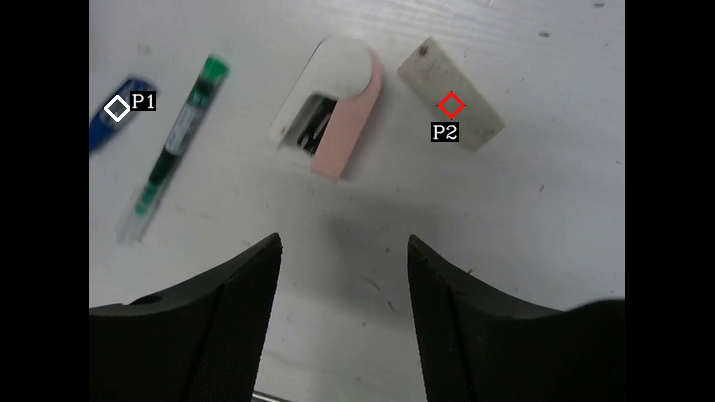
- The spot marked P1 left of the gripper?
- Yes
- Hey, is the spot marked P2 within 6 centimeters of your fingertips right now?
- No
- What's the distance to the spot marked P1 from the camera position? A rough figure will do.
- 18 centimeters
